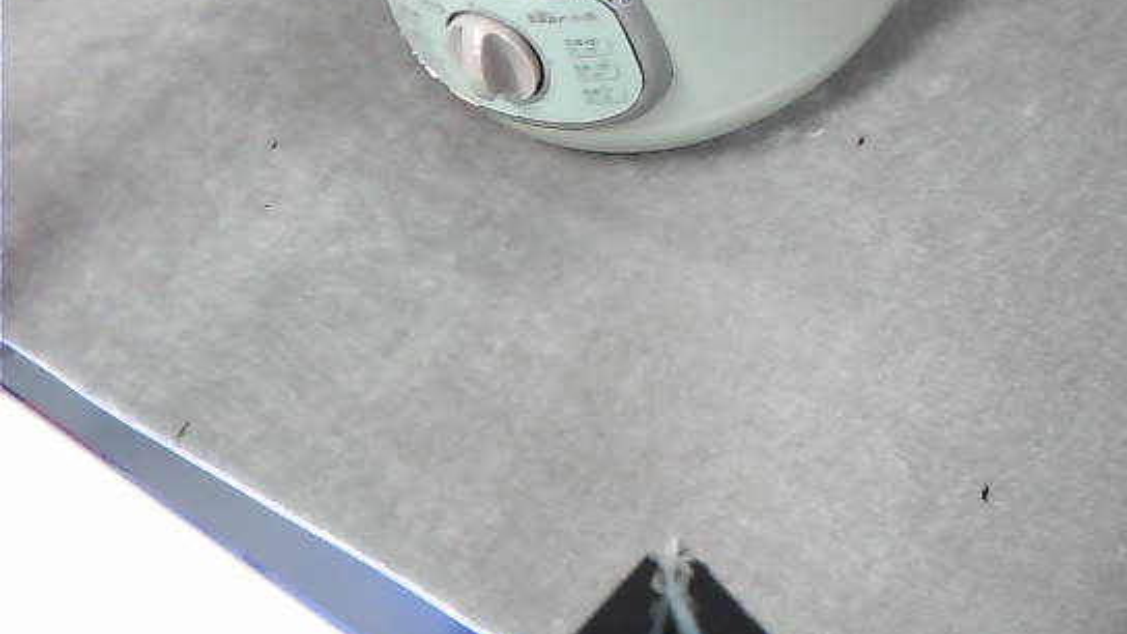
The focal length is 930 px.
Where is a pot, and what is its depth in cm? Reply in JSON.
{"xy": [663, 9], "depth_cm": 32.9}
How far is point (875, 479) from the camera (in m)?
0.344
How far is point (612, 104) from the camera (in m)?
0.359
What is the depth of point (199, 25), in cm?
53.1
